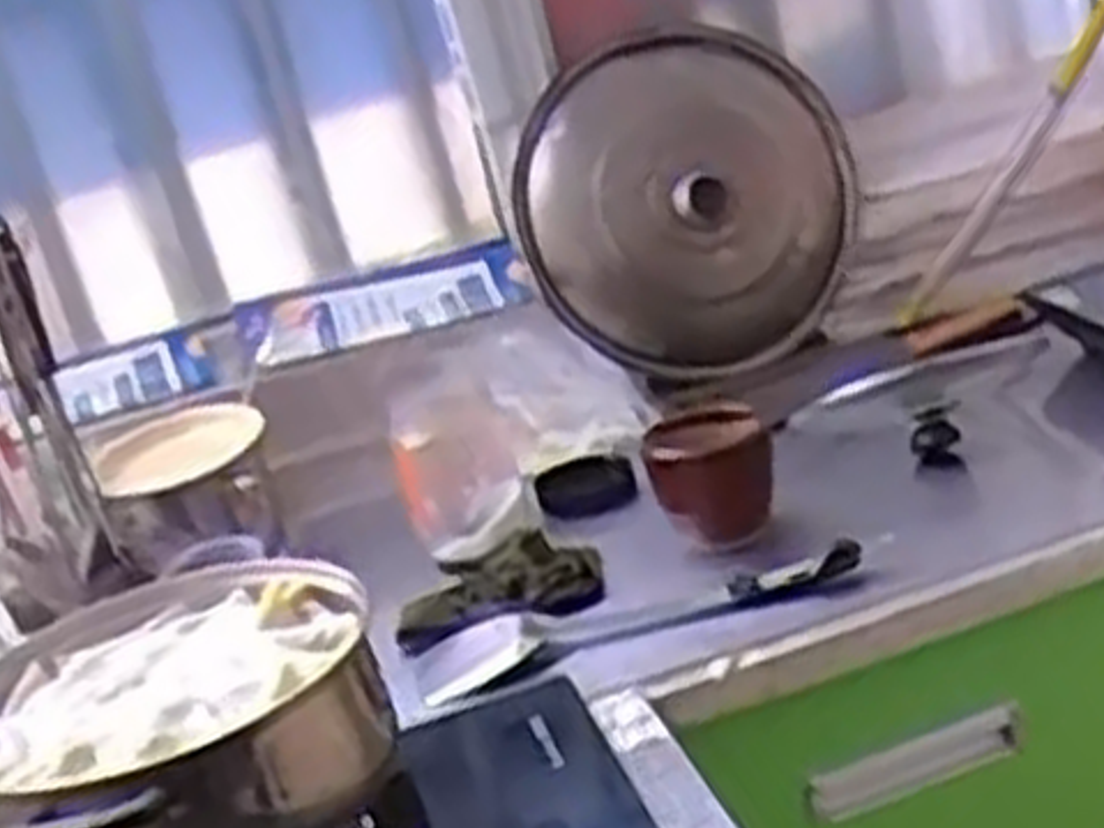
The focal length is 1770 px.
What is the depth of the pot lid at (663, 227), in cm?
167.5
